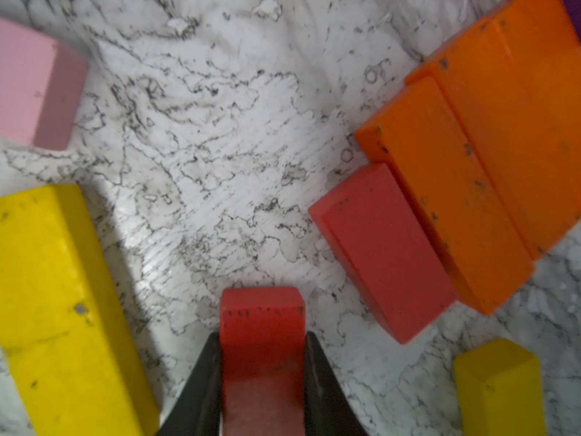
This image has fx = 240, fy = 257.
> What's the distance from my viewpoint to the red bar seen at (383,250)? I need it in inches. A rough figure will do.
4 inches.
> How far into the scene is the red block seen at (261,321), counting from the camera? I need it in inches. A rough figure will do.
3 inches.
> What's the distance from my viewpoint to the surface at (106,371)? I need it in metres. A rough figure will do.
0.07 metres.
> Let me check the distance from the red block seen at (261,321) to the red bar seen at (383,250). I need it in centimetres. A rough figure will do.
5 centimetres.
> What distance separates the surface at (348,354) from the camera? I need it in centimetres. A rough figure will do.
11 centimetres.
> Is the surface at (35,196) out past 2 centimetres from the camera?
Yes.
